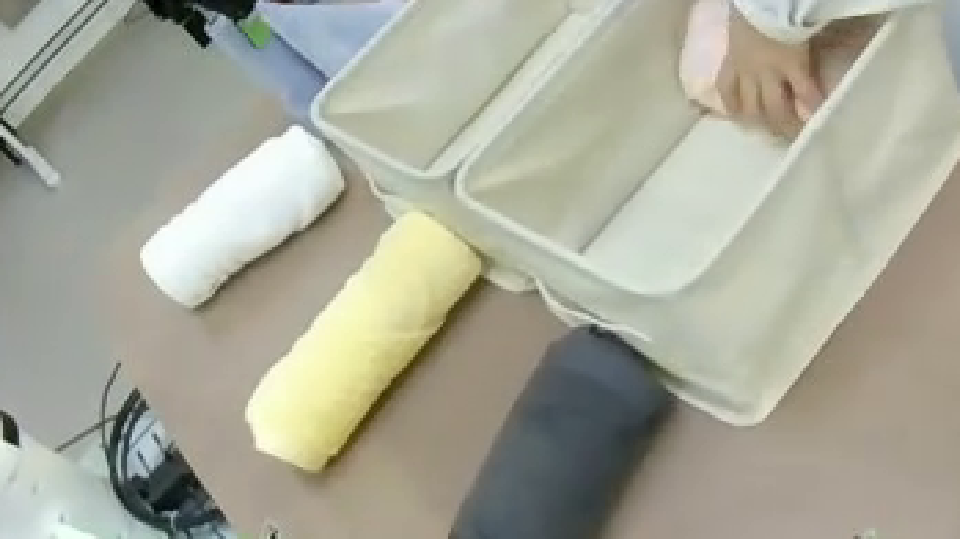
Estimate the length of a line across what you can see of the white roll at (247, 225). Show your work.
Real size ≈ 8.3 cm
Edges: (215, 183), (267, 251)
Size in pixels = √((267 - 215)² + (251 - 183)²) = 86 px
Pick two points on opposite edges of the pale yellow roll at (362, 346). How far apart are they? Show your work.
Real size ≈ 7.3 cm
Edges: (323, 314), (397, 375)
Size in pixels = √((397 - 323)² + (375 - 314)²) = 96 px
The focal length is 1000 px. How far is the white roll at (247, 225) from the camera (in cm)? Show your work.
Depth = focal length × real size / size in pixels = 1000 × 8.3 / 86 = 96.5 cm
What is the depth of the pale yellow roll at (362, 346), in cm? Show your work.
Depth = focal length × real size / size in pixels = 1000 × 7.3 / 96 = 76.0 cm
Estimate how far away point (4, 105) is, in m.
4.005
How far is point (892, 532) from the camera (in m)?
0.527
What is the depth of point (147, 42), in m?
3.818
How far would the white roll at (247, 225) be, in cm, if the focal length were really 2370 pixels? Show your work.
Depth = focal length × real size / size in pixels = 2370 × 8.3 / 86 = 228.7 cm
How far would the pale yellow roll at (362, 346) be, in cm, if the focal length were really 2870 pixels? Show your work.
Depth = focal length × real size / size in pixels = 2870 × 7.3 / 96 = 218.2 cm
